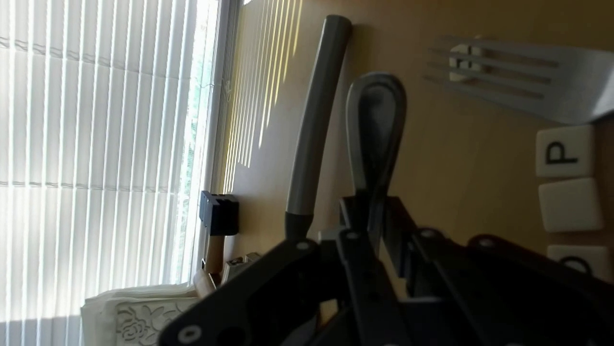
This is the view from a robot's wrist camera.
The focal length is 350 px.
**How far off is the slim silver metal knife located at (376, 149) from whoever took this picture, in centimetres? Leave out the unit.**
15.6

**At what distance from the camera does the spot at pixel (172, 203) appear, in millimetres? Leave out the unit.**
655

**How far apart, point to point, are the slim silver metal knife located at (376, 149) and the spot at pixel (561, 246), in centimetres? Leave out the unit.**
7.9

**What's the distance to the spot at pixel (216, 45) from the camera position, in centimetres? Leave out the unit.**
61.6

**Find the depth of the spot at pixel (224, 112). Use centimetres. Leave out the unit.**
63.0

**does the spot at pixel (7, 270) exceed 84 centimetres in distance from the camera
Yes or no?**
No.

